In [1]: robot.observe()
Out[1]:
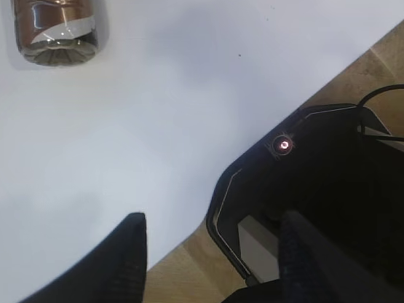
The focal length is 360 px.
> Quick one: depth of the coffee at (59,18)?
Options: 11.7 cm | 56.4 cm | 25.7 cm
25.7 cm
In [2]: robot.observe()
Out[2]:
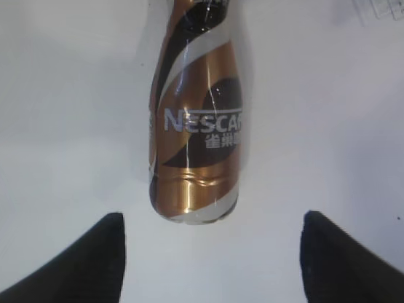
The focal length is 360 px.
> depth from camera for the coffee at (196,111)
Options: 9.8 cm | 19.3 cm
19.3 cm
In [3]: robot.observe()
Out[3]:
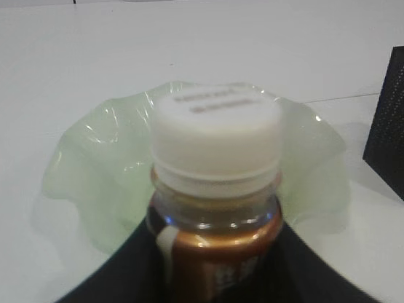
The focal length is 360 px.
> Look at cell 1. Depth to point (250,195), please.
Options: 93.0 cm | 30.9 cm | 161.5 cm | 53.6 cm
93.0 cm
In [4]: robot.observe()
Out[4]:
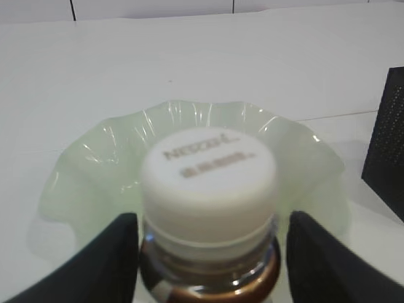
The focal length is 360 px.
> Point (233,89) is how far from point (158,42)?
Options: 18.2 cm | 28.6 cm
28.6 cm
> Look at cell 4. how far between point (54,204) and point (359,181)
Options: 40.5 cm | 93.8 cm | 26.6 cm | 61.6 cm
26.6 cm
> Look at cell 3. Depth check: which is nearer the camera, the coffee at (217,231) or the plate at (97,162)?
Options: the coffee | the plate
the coffee
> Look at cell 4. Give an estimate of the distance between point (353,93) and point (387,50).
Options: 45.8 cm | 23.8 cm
23.8 cm
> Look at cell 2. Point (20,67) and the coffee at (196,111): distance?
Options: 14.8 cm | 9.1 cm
14.8 cm
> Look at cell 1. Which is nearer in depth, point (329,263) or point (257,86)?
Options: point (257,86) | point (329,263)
point (329,263)
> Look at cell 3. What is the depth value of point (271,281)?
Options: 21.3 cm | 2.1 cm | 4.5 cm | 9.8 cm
9.8 cm
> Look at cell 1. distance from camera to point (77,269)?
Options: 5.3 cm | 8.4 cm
8.4 cm
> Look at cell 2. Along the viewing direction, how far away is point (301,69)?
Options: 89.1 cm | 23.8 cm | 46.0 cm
23.8 cm
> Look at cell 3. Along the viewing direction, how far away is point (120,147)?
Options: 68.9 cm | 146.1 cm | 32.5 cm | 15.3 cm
32.5 cm
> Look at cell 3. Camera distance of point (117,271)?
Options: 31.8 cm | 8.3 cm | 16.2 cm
8.3 cm
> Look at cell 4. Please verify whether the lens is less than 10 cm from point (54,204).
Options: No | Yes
No
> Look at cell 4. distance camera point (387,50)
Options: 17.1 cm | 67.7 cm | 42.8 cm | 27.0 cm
67.7 cm
